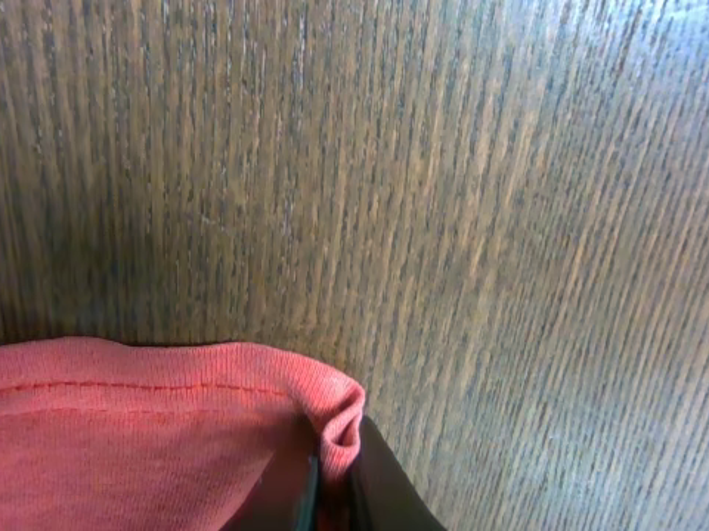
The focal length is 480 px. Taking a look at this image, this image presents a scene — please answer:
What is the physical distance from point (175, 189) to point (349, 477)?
0.054 metres

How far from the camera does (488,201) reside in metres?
0.081

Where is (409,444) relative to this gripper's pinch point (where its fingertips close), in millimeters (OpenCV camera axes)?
(16, 2, 4)

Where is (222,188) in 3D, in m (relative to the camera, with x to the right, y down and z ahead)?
(-0.022, -0.013, 0.077)

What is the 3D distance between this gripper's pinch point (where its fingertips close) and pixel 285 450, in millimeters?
21

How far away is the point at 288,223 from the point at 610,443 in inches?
3.19

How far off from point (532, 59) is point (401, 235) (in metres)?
0.033

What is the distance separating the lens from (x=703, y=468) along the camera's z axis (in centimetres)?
10.7

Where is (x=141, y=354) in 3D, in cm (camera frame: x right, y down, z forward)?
(-3.8, 1.6, 8.3)

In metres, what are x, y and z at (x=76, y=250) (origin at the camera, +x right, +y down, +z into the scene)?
(-0.047, -0.003, 0.078)

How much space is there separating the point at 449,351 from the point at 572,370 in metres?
0.025

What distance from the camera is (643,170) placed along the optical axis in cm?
8.2

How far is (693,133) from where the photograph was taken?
8.0cm

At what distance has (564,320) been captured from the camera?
0.091m

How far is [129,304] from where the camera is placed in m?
0.083

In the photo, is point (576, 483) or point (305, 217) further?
point (576, 483)

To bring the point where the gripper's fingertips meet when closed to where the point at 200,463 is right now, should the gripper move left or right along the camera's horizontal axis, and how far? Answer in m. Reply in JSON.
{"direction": "left", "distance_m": 0.025}

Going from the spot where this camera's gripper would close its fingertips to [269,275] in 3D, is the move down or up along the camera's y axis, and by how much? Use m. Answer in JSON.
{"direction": "up", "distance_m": 0.033}

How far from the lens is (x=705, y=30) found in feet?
0.244

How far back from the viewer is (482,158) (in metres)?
0.079

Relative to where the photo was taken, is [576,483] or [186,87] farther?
[576,483]

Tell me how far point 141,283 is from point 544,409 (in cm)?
8.1

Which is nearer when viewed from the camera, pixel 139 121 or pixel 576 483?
pixel 139 121

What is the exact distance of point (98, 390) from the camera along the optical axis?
0.084m
